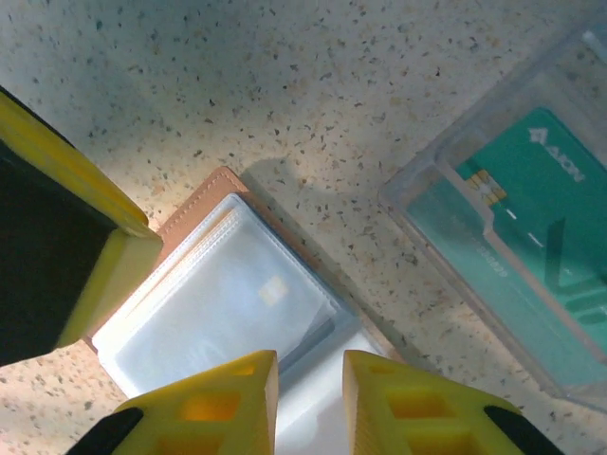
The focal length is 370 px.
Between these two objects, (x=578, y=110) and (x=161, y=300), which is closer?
(x=578, y=110)

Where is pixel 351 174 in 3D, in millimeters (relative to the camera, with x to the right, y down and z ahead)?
(19, -23, 149)

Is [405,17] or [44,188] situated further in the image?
[405,17]

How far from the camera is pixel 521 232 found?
11.5 cm

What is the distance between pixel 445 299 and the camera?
0.481 feet

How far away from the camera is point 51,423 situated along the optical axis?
0.595 feet

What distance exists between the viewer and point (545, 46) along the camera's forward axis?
0.134 metres

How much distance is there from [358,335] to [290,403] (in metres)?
0.040

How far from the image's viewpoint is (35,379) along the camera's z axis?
0.181 meters

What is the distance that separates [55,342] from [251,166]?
0.094m

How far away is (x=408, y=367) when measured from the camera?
0.079m

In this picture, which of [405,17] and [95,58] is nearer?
[405,17]

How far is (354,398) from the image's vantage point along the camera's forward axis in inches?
2.93

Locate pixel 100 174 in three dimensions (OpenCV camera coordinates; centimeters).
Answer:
(-6.9, -1.9, 12.3)

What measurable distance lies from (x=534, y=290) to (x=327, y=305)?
7.0 cm

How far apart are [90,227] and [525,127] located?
0.367 ft

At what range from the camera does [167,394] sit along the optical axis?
0.068 m
